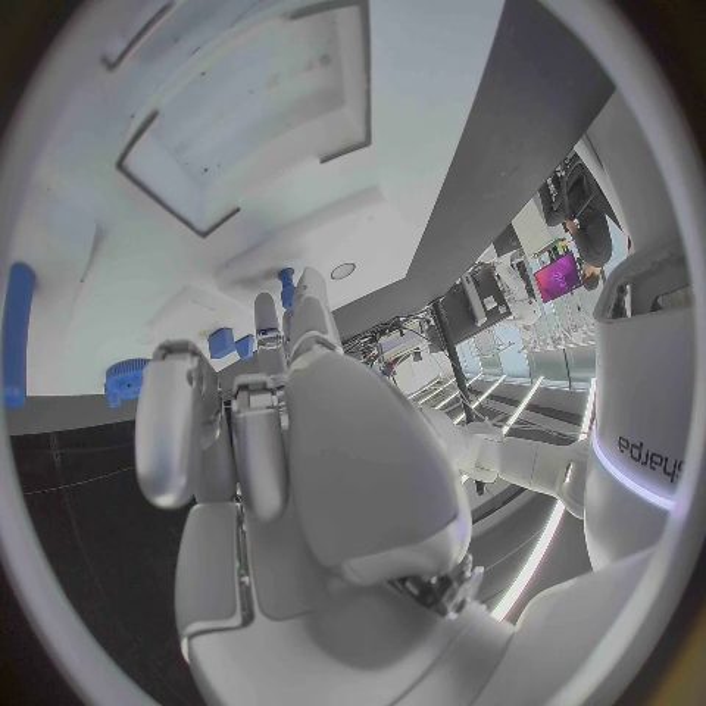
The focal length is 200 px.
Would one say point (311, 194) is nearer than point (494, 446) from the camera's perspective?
Yes

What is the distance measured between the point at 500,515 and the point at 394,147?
3364mm

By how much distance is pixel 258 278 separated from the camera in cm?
12.1

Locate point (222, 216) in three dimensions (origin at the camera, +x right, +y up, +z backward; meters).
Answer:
(-0.043, 0.037, -0.055)

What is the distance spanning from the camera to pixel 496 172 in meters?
0.11

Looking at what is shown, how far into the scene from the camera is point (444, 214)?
0.15m

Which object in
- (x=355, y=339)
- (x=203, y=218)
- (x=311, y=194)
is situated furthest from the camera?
(x=355, y=339)

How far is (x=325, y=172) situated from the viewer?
7.4 cm

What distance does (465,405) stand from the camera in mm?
564

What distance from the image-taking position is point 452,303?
1189 millimetres

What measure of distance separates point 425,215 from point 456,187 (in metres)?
0.03

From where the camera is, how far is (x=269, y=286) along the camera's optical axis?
135mm

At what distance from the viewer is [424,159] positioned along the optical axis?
8.5cm

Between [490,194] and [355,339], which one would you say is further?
[355,339]

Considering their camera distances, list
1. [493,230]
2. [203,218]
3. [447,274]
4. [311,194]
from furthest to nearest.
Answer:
[447,274] → [493,230] → [311,194] → [203,218]

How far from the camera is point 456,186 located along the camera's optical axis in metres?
0.12

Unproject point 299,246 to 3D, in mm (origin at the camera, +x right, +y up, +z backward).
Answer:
(-28, 51, -112)

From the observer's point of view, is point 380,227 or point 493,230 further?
point 493,230

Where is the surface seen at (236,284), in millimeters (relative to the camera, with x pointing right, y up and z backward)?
(-72, 35, -115)

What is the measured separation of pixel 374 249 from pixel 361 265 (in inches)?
0.80

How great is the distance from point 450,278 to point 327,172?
0.38 meters

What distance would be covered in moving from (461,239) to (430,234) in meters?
0.07

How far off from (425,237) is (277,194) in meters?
0.15
